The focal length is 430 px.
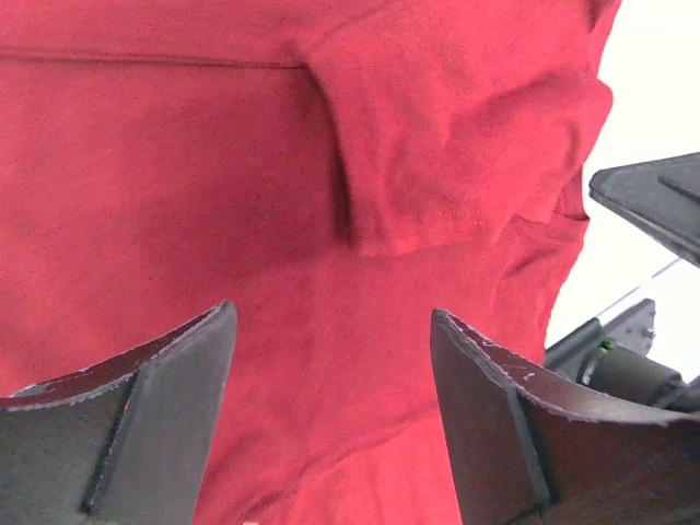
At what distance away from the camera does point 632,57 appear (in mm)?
318

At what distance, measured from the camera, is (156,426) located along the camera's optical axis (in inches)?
3.53

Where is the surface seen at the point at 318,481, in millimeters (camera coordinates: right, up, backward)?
(-19, -139, -272)

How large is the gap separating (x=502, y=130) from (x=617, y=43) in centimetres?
14.4

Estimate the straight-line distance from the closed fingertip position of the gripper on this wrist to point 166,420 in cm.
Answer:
6.7

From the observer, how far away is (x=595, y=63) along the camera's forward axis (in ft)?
0.980

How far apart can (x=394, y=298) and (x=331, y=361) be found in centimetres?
5.4

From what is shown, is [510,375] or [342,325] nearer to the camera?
[510,375]

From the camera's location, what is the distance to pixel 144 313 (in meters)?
0.191

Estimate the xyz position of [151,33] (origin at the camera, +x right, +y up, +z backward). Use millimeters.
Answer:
(-76, 90, -164)

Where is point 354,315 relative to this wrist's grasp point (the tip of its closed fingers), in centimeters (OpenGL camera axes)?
(1.0, -1.2, -10.1)

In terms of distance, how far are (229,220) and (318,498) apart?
192mm

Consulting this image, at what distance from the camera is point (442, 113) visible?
241mm

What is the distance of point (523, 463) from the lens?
6.9 centimetres

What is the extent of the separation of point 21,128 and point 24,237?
40 mm

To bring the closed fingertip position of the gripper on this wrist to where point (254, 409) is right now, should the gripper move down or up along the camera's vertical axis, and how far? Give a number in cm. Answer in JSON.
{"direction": "down", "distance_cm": 6.1}

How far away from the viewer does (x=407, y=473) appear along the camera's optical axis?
1.032ft

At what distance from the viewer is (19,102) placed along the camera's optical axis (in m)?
0.150

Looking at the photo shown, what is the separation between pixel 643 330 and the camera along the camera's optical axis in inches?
17.18

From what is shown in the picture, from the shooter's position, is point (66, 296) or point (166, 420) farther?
point (66, 296)

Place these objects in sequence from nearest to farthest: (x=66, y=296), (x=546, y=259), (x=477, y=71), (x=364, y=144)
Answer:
(x=66, y=296) → (x=364, y=144) → (x=477, y=71) → (x=546, y=259)

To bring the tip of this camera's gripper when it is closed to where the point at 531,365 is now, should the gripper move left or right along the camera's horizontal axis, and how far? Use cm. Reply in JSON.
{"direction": "right", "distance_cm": 4.6}

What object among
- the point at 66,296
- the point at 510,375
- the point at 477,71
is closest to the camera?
the point at 510,375

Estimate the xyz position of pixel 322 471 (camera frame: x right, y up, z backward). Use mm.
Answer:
(-17, -132, -272)

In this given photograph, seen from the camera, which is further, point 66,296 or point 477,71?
point 477,71

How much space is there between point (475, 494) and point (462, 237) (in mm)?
182

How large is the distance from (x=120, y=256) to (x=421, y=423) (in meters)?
0.229
